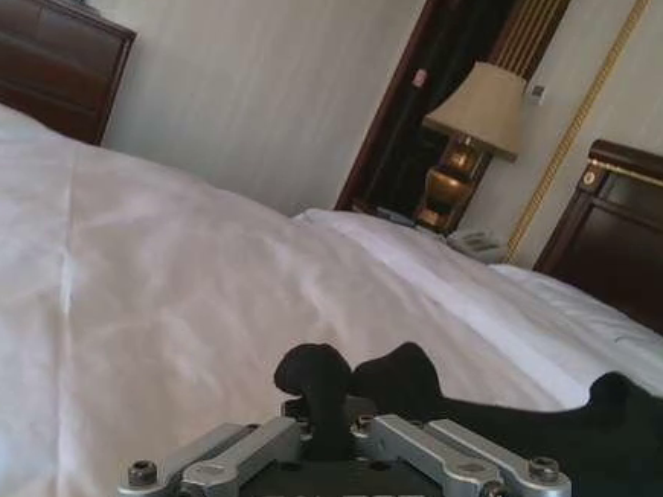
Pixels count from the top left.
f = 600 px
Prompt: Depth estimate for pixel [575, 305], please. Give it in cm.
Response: 182.4

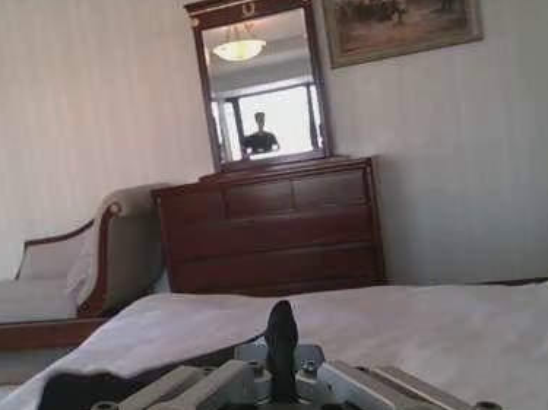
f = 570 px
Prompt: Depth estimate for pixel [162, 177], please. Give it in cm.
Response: 353.3

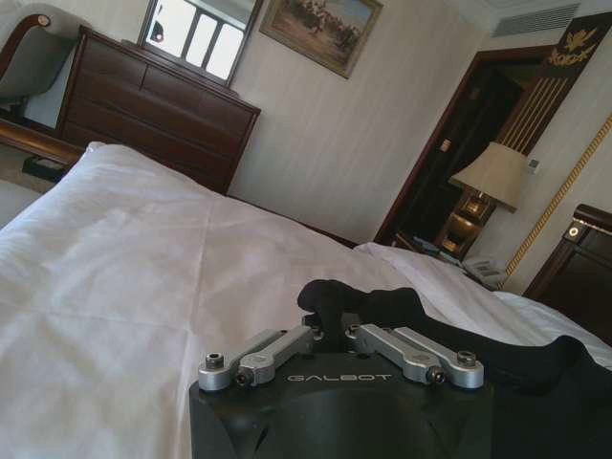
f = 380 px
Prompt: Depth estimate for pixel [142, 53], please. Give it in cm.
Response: 237.5

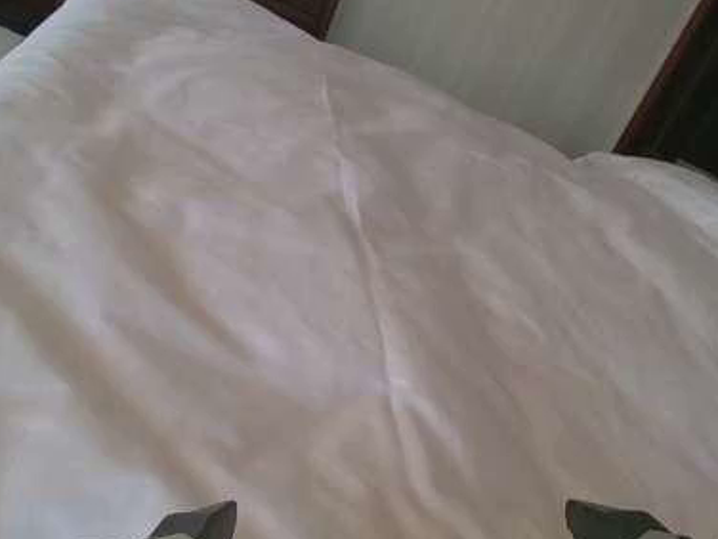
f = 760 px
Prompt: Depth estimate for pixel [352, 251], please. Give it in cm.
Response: 52.1

